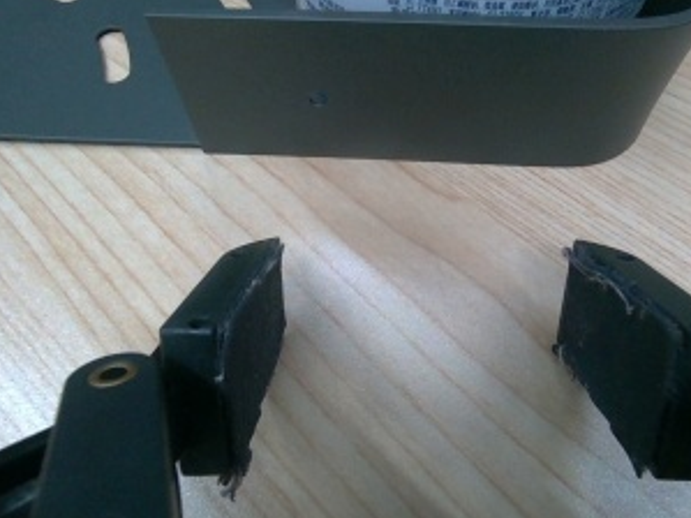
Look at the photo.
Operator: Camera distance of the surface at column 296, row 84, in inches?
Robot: From the viewpoint of this photo, the surface at column 296, row 84 is 4.4 inches away.
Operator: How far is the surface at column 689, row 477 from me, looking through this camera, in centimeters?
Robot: The estimated depth of the surface at column 689, row 477 from the camera is 6.4 centimeters.
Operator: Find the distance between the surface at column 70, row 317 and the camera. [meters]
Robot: The surface at column 70, row 317 sits 0.114 meters from the camera.
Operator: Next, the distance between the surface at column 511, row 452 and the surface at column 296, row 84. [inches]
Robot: The estimated distance from the surface at column 296, row 84 to the surface at column 511, row 452 is 3.5 inches.
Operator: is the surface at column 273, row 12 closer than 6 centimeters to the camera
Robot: no
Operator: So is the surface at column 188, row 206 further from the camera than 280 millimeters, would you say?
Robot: no
